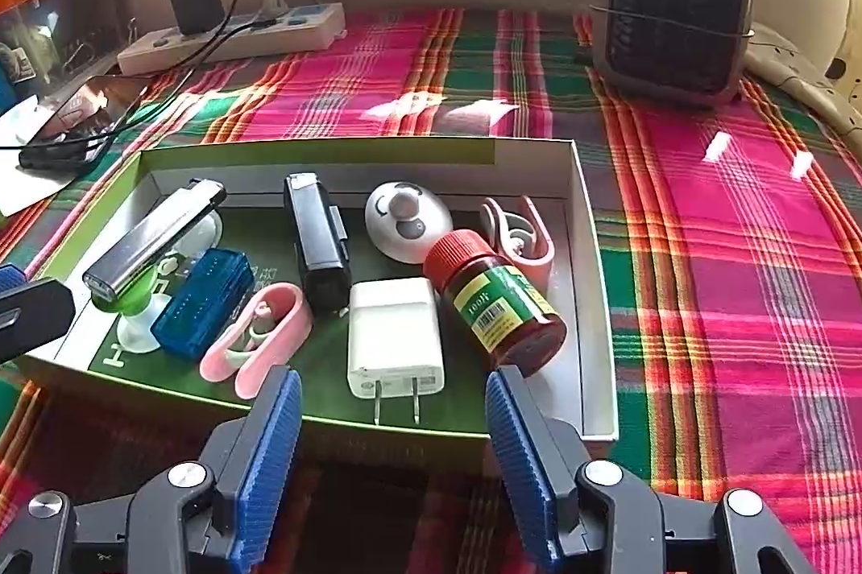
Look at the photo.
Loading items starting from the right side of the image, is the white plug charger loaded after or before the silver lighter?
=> before
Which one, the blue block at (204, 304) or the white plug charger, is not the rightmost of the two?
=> the blue block
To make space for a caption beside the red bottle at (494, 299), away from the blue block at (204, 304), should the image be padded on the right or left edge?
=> right
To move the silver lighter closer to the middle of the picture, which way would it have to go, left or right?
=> right
